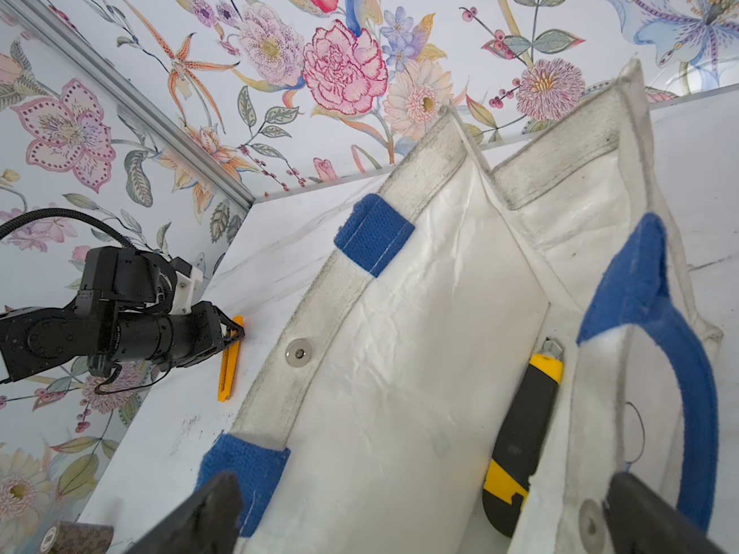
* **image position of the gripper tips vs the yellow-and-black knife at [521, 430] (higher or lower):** Lower.
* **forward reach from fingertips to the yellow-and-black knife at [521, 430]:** 17.5 centimetres.
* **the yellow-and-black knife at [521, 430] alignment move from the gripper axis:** Right by 8.4 centimetres; down by 16.2 centimetres.
